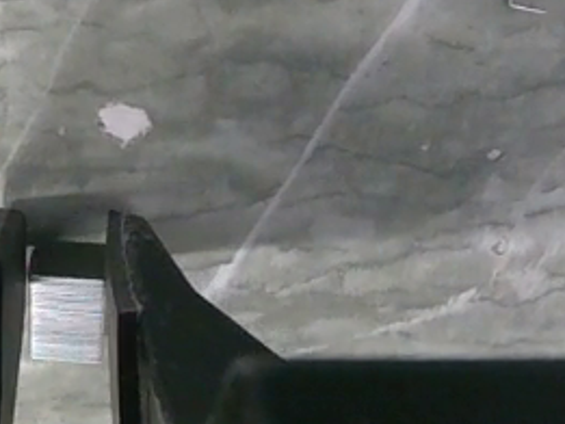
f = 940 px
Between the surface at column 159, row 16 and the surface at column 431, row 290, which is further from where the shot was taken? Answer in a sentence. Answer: Between the surface at column 431, row 290 and the surface at column 159, row 16, the one lying at greater depth is the surface at column 431, row 290.
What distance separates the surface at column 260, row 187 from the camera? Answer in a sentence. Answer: From where the picture was taken, the surface at column 260, row 187 is about 14.8 cm away.
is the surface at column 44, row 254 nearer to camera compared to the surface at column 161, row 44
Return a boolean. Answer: false
